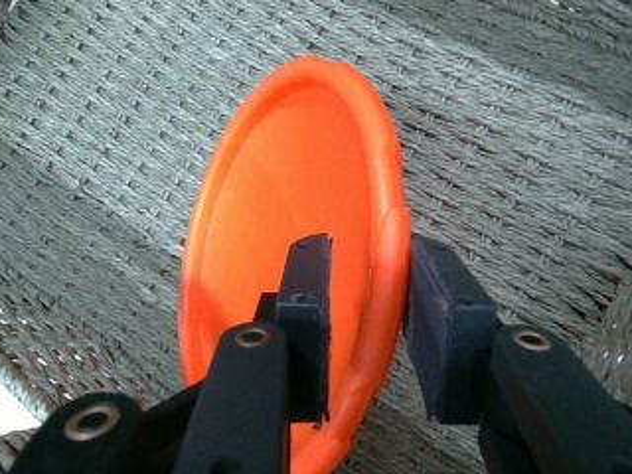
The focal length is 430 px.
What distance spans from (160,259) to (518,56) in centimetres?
20.4

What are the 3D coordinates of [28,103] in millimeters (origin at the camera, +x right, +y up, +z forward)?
(-173, 80, 259)

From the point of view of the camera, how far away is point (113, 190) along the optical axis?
23.7 cm

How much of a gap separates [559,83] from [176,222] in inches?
7.84

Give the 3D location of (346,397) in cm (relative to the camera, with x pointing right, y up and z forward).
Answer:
(0.7, -3.5, 9.3)

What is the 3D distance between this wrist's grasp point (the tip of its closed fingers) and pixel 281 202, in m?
0.075

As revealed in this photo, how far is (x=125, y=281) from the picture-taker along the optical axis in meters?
0.226

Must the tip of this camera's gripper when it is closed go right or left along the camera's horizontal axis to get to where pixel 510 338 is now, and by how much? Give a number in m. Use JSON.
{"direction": "right", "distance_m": 0.021}

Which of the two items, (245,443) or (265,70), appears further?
(265,70)

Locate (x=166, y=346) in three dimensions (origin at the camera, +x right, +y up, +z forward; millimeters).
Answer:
(-74, -55, 215)

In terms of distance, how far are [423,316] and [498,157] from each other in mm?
140

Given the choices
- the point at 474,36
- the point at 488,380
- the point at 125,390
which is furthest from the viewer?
the point at 474,36

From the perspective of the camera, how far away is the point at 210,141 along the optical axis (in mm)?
230

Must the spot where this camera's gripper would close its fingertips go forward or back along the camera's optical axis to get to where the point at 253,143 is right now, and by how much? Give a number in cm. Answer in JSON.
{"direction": "forward", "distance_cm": 8.3}

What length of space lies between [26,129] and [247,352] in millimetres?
262

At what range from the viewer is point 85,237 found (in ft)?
0.773

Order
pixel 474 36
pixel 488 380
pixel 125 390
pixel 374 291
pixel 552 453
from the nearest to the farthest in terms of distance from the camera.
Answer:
pixel 552 453, pixel 488 380, pixel 374 291, pixel 125 390, pixel 474 36

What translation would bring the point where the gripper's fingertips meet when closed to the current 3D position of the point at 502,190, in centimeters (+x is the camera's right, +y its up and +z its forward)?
(7.5, 3.0, 8.2)

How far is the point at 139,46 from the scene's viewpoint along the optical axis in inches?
9.87

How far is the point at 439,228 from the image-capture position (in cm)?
19.8

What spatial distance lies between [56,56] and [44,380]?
0.655 ft

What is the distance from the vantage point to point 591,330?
176mm

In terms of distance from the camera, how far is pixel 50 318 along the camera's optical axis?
21.3cm

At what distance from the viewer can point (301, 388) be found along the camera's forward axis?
77mm

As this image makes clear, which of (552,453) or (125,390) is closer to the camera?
(552,453)

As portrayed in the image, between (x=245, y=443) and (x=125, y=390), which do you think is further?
(x=125, y=390)

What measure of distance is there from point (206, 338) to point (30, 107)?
0.613 feet
